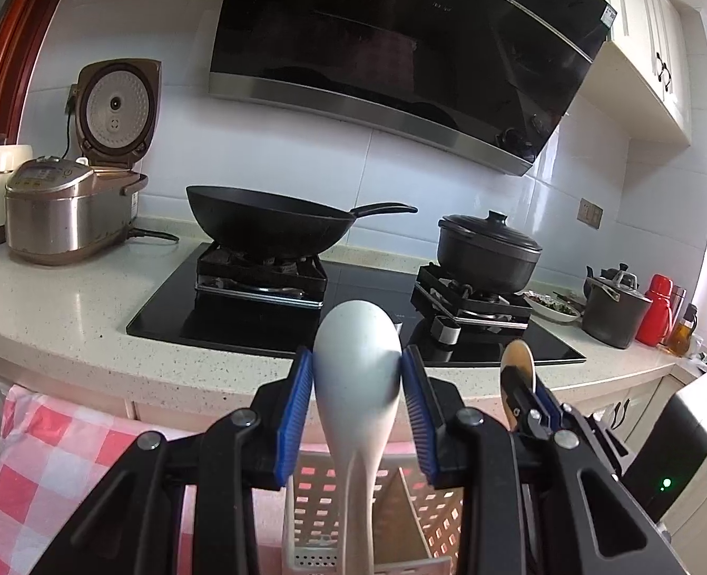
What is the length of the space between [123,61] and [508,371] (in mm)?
891

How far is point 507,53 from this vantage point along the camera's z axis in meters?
0.557

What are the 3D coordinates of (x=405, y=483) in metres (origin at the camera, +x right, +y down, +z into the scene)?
(0.033, 0.128, 0.184)

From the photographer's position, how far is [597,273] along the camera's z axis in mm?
1188

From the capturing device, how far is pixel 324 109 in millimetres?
678

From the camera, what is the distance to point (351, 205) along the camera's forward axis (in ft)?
2.812

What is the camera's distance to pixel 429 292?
0.706 m

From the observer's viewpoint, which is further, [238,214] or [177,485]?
[238,214]

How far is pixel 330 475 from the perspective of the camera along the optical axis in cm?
19.0

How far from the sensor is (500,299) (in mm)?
635

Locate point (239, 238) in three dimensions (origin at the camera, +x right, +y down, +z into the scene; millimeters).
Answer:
(-172, -73, 467)

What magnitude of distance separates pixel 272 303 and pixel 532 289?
0.894 metres

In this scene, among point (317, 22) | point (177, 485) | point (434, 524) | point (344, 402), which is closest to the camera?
point (177, 485)

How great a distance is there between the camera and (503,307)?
61.9 centimetres

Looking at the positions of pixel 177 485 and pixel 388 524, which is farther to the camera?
pixel 388 524

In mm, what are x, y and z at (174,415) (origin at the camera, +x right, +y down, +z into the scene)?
(-203, 146, 309)

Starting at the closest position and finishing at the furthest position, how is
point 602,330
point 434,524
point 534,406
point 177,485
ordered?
point 177,485 < point 534,406 < point 434,524 < point 602,330

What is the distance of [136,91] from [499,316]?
95.5 cm

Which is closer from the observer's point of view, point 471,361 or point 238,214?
point 238,214

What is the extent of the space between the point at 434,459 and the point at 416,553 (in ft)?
0.455

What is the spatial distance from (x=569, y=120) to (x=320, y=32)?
0.966 m

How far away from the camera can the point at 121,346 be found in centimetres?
29.6

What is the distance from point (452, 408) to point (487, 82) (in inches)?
31.74
